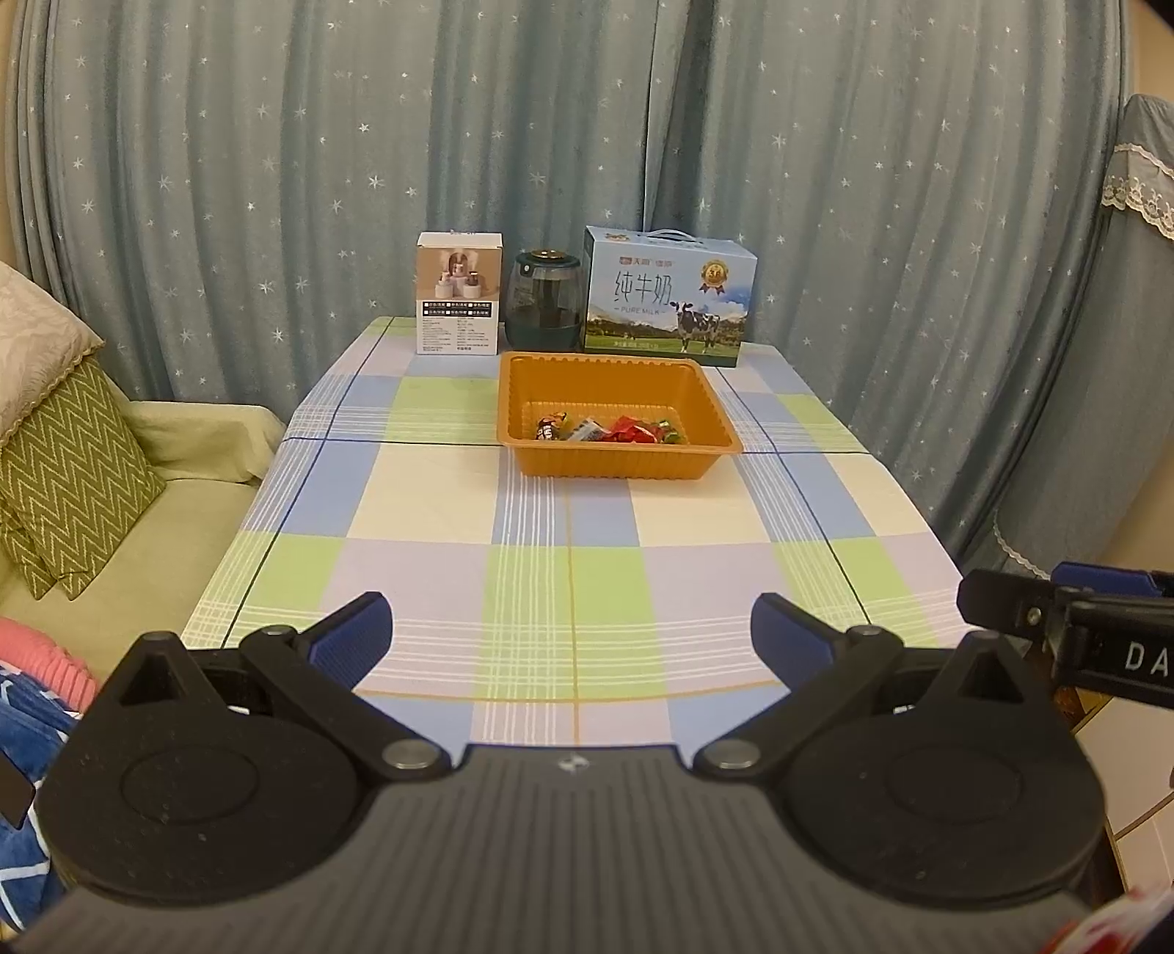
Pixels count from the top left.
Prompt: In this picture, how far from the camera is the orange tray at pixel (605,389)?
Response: 743 millimeters

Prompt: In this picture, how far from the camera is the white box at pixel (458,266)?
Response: 787 millimeters

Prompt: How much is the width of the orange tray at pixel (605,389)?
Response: 272 millimeters

